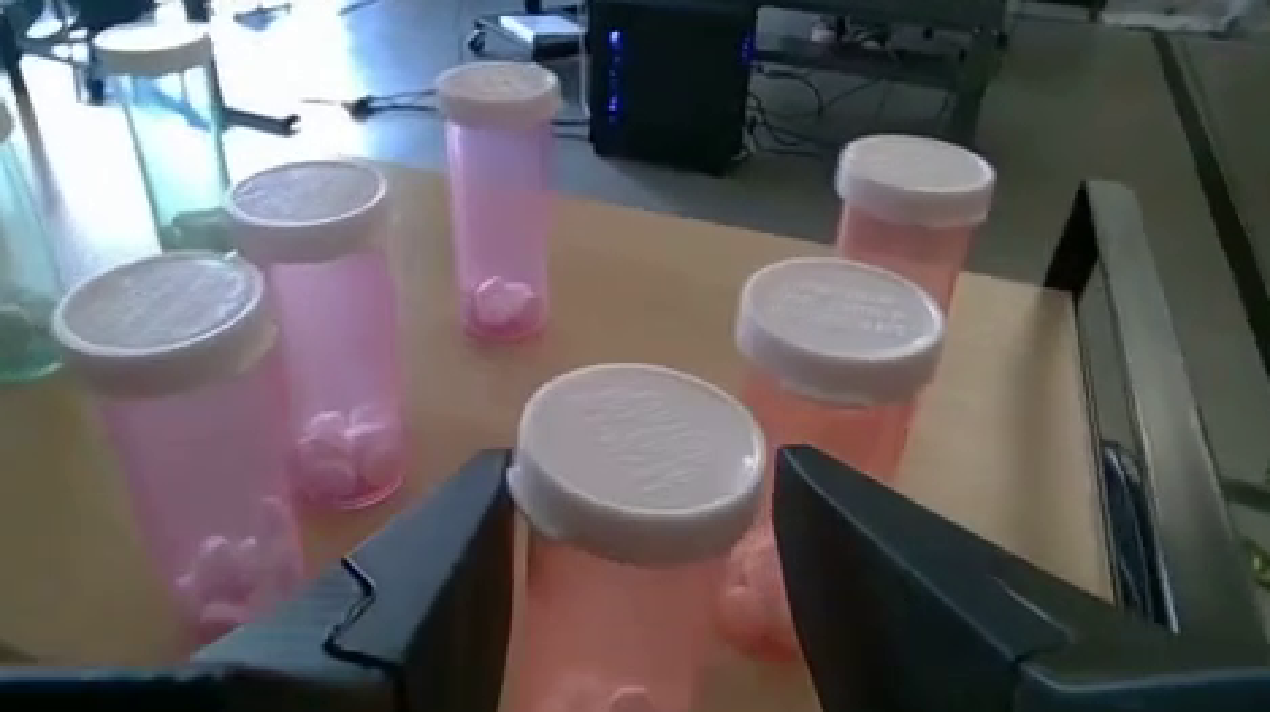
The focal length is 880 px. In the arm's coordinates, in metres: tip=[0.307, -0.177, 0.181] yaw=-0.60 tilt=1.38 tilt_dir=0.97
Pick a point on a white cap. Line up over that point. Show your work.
White cap: at (640, 439)
Where the gripper would land: (661, 480)
Offset right in the picture ≈ -0.003 m
Offset up in the picture ≈ -0.009 m (as if seen from straight overhead; perspective puts the point's pixel above the landing spot)
Picture right, in the arm's axes = (cos(yaw), sin(yaw)) = (cos(-0.60), sin(-0.60)) = (0.825, -0.565)
Picture up, in the arm's axes = (-sin(yaw), cos(yaw)) = (0.565, 0.825)
Move = offset right × picture right + offset up × picture up = -0.003 × (0.825, -0.565) + (-0.009) × (0.565, 0.825) = (-0.008, -0.006) m
Goal = tip + move = (0.307, -0.177) + (-0.008, -0.006) = (0.299, -0.183) m
Length of the move = √((-0.008)² + (-0.006)²) = 0.010 m
Lined up before the move (within 0.02 m)? 0.010 < 0.02, so yes
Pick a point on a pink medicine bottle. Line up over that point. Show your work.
Pink medicine bottle: at (163, 328)
Where the gripper would land: (661, 480)
Offset right in the picture ≈ -0.062 m
Offset up in the picture ≈ 0.010 m
Picture right, in the arm's axes = (cos(yaw), sin(yaw)) = (cos(-0.60), sin(-0.60)) = (0.825, -0.565)
Picture up, in the arm's axes = (-sin(yaw), cos(yaw)) = (0.565, 0.825)
Move = offset right × picture right + offset up × picture up = -0.062 × (0.825, -0.565) + 0.010 × (0.565, 0.825) = (-0.045, 0.043) m
Goal = tip + move = (0.307, -0.177) + (-0.045, 0.043) = (0.262, -0.134) m
Length of the move = √((-0.045)² + 0.043²) = 0.062 m
Lined up before the move (within 0.02 m)? 0.062 ≥ 0.02, so no
